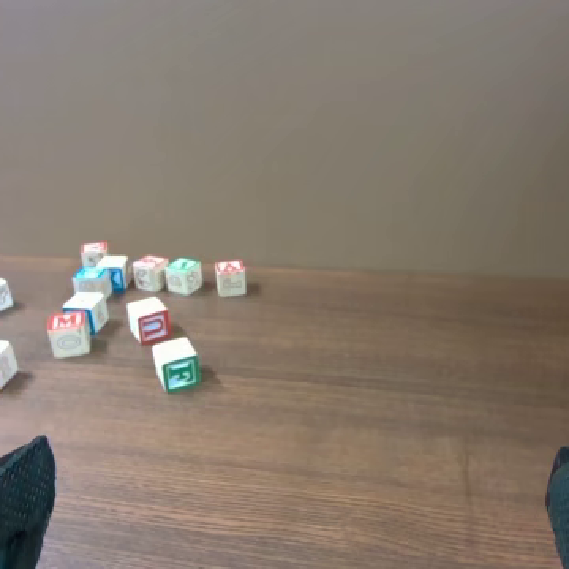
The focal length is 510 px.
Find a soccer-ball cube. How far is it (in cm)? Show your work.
Pixel: (146, 310)
Endpoints: (129, 326), (167, 315)
Apparent size = √((167 - 129)² + (326 - 315)²) = 40 px
Actual size ≈ 3.6 cm
Distance = focal length · actual size / apparent size = 510 · 3.6 / 40 = 45.9 cm
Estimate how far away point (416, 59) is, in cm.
52.4
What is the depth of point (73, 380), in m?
0.429
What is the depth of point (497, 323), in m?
0.515
